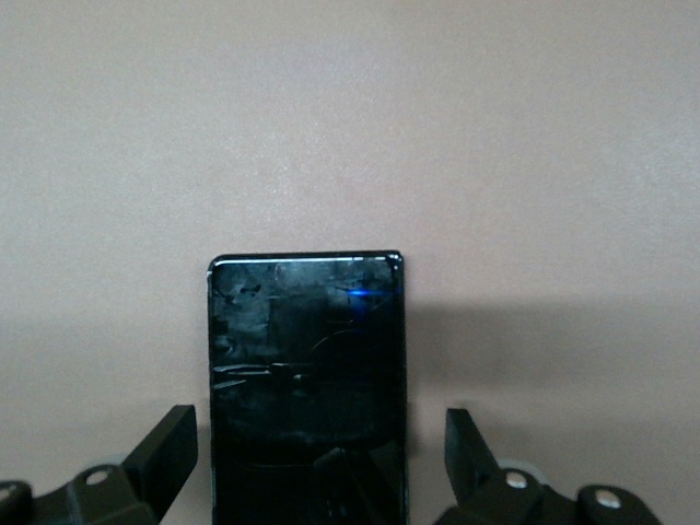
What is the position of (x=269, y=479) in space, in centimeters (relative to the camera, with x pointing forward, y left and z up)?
(14.9, 3.0, -7.6)

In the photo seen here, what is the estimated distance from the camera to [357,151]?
162 mm

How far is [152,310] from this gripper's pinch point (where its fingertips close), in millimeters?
80

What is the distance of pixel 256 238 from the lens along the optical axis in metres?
0.164

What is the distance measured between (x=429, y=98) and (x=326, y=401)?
119mm

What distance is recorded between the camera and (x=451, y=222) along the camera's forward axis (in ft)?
0.529

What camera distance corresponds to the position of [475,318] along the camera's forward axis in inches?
6.34

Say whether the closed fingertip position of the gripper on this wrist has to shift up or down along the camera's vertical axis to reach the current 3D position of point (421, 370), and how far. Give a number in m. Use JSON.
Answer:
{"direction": "up", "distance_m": 0.019}

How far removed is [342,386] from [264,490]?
0.047 meters

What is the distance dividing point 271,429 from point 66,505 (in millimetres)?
64

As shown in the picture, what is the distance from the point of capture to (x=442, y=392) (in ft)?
0.530

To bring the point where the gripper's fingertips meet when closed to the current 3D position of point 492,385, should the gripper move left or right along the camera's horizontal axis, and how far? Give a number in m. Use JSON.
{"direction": "right", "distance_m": 0.064}

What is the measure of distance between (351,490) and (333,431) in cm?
2.2

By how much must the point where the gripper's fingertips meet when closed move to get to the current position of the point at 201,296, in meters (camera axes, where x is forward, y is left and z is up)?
(0.001, 0.048, 0.047)

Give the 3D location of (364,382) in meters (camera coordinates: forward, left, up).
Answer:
(0.149, -0.004, -0.042)

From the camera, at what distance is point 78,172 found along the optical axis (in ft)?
0.546

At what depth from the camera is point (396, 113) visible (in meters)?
0.162

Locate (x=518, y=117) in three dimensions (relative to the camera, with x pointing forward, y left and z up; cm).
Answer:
(16.0, -6.3, 5.6)

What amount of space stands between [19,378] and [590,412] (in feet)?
0.735

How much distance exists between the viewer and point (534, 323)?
160 millimetres

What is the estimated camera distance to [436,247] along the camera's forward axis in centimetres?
16.1

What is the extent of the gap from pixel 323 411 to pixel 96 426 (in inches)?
3.68
